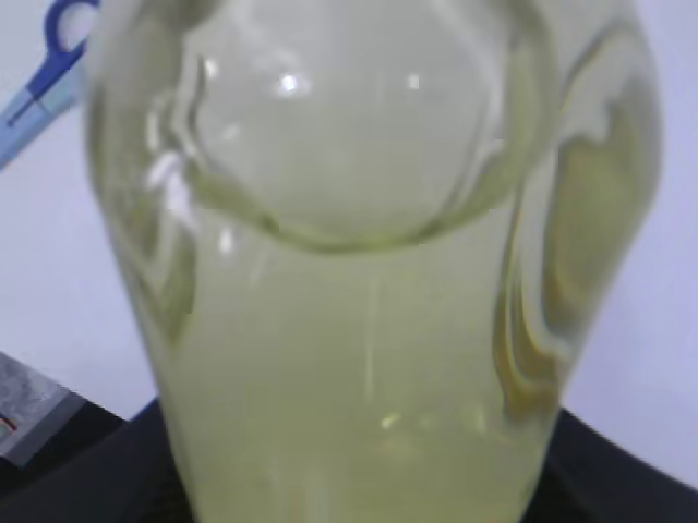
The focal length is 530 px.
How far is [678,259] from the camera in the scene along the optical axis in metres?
0.212

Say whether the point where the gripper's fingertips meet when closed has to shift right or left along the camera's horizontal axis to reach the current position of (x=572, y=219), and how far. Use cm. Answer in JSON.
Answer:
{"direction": "right", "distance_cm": 9.2}

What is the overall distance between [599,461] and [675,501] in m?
0.011

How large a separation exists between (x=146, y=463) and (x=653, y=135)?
21.2 cm

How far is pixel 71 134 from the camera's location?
260 millimetres

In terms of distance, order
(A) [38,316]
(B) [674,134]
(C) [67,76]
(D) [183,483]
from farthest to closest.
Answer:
(A) [38,316]
(C) [67,76]
(B) [674,134]
(D) [183,483]

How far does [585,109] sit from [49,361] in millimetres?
281

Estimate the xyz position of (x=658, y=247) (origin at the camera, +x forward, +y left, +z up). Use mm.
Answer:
(213, -121, -3)

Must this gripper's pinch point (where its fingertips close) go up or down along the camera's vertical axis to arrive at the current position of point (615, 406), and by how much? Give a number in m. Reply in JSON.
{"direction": "down", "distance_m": 0.043}

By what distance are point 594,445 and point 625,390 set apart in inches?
6.51

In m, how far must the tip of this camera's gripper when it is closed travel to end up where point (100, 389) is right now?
0.201

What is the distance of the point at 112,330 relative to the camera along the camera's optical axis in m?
0.267

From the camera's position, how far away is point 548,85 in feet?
0.737

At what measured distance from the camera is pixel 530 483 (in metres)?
0.070

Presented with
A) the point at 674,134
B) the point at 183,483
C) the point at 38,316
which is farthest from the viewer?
the point at 38,316

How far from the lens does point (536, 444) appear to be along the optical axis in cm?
7.7

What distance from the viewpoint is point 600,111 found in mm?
217

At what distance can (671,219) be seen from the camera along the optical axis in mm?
211

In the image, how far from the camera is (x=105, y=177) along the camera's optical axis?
26.0 cm

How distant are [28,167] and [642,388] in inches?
11.73

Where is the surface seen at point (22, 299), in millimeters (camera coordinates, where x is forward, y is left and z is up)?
(276, 168, -30)

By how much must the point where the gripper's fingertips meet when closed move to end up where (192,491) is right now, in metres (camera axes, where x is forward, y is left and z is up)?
(-0.047, 0.021, -0.009)

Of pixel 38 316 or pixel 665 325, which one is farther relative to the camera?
pixel 38 316

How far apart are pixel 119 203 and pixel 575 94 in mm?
212

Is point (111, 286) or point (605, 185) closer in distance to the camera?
point (605, 185)

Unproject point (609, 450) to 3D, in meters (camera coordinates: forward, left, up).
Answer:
(0.076, -0.036, -0.029)

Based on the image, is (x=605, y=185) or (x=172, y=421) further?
(x=605, y=185)
